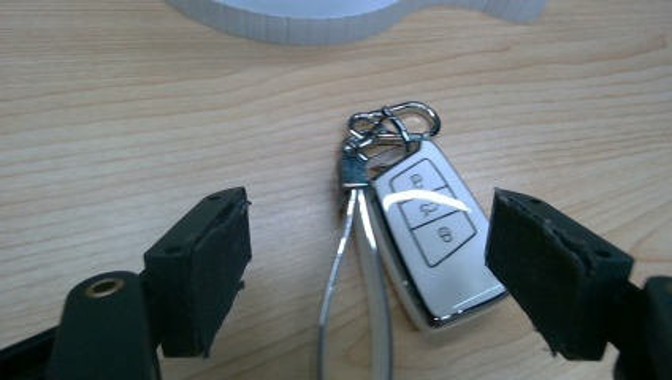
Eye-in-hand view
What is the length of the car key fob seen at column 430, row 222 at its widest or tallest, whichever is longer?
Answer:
5.9 centimetres
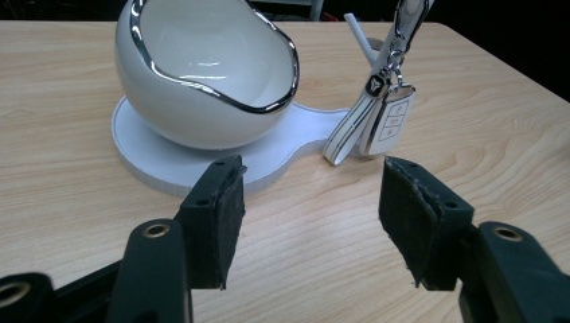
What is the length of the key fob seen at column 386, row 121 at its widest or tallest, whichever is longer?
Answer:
6.9 centimetres
